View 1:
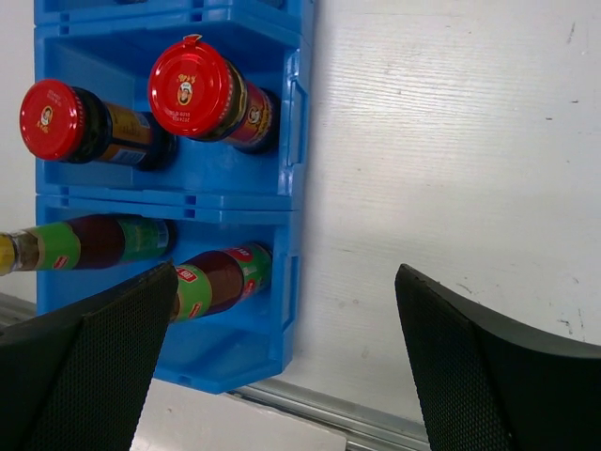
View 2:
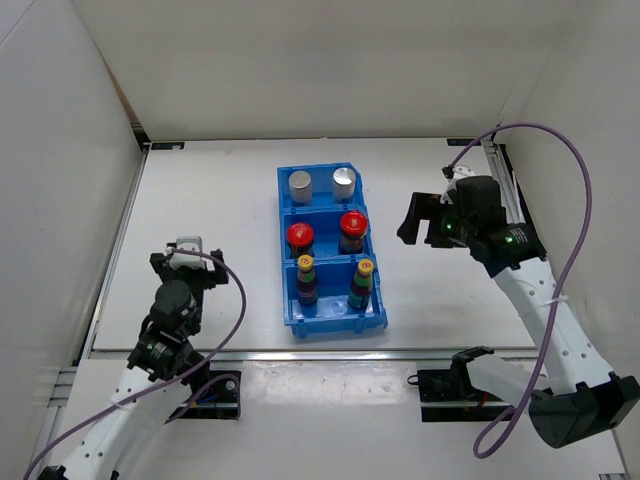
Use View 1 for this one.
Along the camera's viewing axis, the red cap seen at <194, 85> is 25.3 centimetres out.
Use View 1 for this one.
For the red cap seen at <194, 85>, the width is 6.4 centimetres.
